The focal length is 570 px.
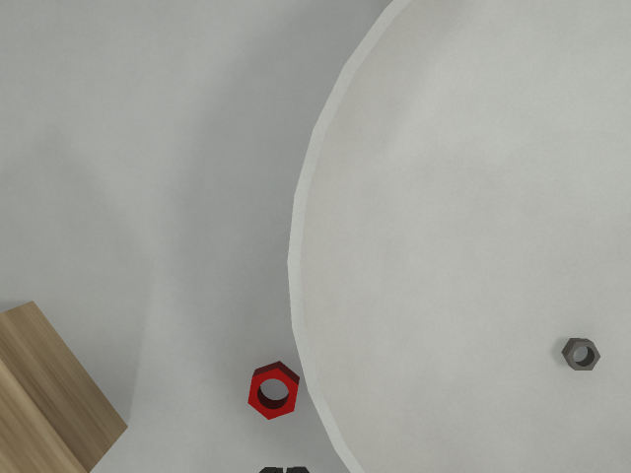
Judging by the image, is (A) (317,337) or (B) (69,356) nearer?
(A) (317,337)

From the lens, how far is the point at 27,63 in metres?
0.20

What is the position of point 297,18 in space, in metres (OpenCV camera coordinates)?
(-0.006, -0.073, 0.192)

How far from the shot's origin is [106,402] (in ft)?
0.67

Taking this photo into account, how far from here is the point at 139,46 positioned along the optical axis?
195 millimetres

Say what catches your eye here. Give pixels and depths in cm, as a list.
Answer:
- block (48, 401): 17.8 cm
- nut (266, 403): 19.9 cm
- bowl (471, 240): 19.3 cm

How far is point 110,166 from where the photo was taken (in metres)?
0.20

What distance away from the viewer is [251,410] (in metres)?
0.20

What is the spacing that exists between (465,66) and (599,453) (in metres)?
0.13

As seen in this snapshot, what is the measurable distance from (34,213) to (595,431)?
20.4 cm

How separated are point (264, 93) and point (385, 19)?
0.07 metres

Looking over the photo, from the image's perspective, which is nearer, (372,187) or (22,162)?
(372,187)

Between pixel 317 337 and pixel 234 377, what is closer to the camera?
pixel 317 337

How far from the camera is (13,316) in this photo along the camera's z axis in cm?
18.8

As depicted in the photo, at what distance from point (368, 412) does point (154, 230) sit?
3.79 inches

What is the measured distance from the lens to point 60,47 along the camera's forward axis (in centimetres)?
19.5

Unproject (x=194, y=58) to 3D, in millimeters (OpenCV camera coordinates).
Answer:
(-41, -60, 194)

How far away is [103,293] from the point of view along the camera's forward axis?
203mm
